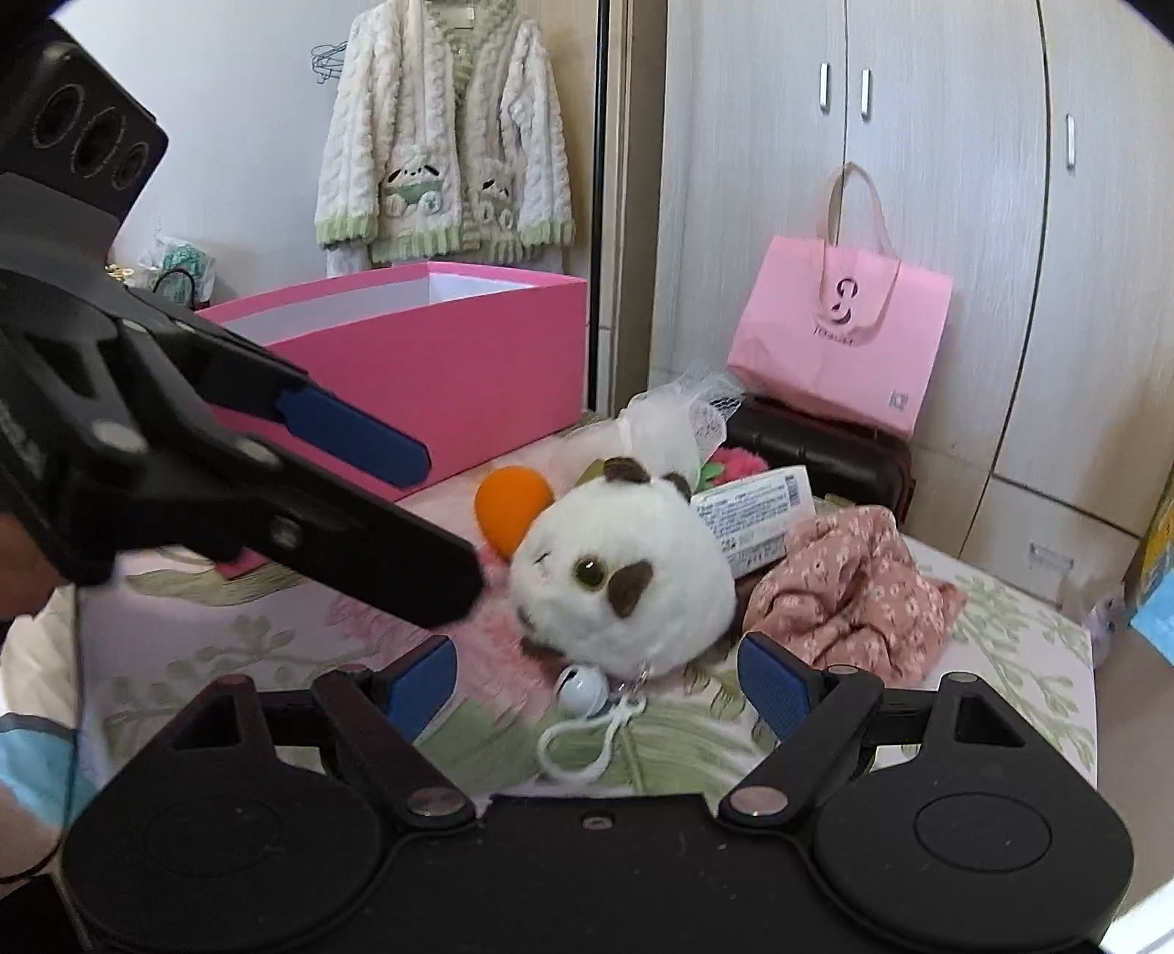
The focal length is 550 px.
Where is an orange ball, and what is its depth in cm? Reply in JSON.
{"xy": [507, 501], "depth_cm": 25.4}
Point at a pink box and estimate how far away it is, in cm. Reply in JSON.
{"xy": [470, 359], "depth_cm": 30.7}
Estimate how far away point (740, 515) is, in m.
0.24
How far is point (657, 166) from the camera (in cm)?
109.2
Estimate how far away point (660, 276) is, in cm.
100.1
